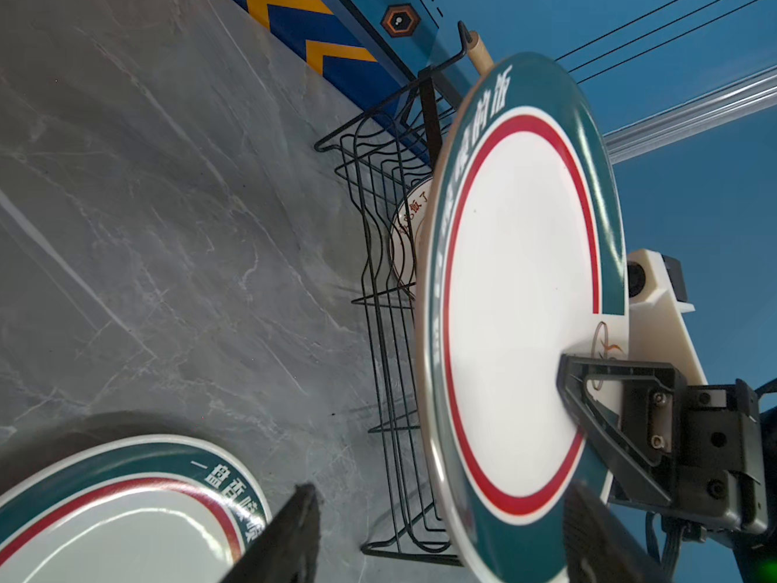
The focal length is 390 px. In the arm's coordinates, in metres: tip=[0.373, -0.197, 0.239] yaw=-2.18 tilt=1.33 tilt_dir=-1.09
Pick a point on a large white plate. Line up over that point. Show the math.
Large white plate: at (109, 544)
Where the gripper would land: (440, 508)
Gap right in the image ≈ 0.038 m (measured parallel to the ground, though from here the point appears left of the landing spot)
Gap up in the image ≈ -0.004 m
Image right, in the arm's axes = (cos(yaw), sin(yaw)) = (cos(-2.18), sin(-2.18)) = (-0.572, -0.820)
Image up, in the arm's axes = (-sin(yaw), cos(yaw)) = (0.820, -0.572)
Move = gap right × image right + gap up × image up = 0.038 × (-0.572, -0.820) + (-0.004) × (0.820, -0.572) = (-0.025, -0.029) m
Target = tip + move = (0.373, -0.197) + (-0.025, -0.029) = (0.348, -0.226) m
Length of the move = √((-0.025)² + (-0.029)²) = 0.038 m
Already lined up (within 0.02 m)? 0.038 ≥ 0.02, so no
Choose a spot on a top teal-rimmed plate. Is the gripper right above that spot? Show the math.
Top teal-rimmed plate: at (522, 261)
Where the gripper would land: (440, 508)
Gap right in the image ≈ 0.041 m
Gap up in the image ≈ 0.087 m
Image right, in the arm's axes = (cos(yaw), sin(yaw)) = (cos(-2.18), sin(-2.18)) = (-0.572, -0.820)
Image up, in the arm's axes = (-sin(yaw), cos(yaw)) = (0.820, -0.572)
Move = gap right × image right + gap up × image up = 0.041 × (-0.572, -0.820) + 0.087 × (0.820, -0.572) = (0.048, -0.083) m
Target = tip + move = (0.373, -0.197) + (0.048, -0.083) = (0.421, -0.280) m
Length of the move = √(0.048² + (-0.083)²) = 0.096 m
Lined up (within 0.02 m)? 0.096 ≥ 0.02, so no
